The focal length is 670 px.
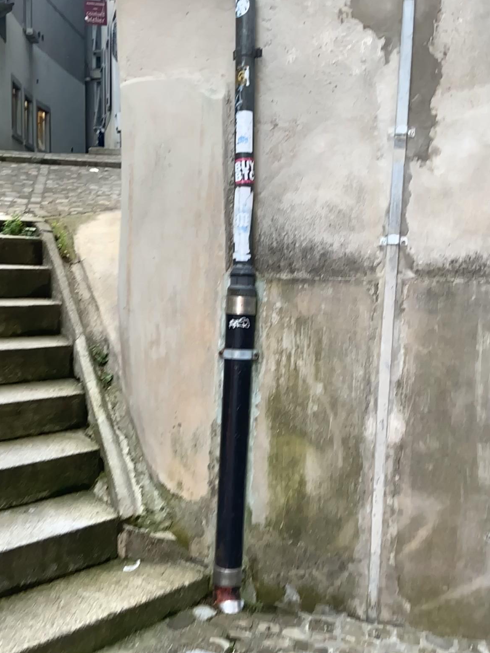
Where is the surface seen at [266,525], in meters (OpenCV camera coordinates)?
(0.08, 0.78, 2.60)

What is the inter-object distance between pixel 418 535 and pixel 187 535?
90cm

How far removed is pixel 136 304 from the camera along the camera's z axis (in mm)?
2837

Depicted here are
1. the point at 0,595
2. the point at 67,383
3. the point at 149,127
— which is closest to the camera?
the point at 0,595

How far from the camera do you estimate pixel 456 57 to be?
98.3 inches

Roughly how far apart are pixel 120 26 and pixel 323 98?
0.92m

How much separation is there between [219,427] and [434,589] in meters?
0.99

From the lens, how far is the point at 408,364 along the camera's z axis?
2502 millimetres

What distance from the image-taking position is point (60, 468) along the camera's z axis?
2848 millimetres

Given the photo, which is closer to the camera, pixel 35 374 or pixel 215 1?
pixel 215 1

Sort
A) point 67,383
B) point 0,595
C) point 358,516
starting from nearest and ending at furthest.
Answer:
point 0,595, point 358,516, point 67,383

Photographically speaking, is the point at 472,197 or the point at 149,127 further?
the point at 149,127

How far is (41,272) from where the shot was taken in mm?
4070

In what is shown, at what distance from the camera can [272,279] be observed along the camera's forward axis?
264cm

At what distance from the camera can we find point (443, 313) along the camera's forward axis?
2477 millimetres

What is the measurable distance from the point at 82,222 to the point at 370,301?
2.74 m

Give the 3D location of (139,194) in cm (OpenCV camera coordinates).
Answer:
(-44, -55, 282)

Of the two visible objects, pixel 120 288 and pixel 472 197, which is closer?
pixel 472 197

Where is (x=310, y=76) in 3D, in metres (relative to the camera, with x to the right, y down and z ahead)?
(0.25, -0.96, 2.62)

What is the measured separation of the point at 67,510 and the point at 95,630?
1.80 feet

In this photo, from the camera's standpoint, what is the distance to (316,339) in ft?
8.48

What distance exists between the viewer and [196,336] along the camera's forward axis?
2.69m

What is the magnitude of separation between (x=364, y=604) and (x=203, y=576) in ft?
2.03
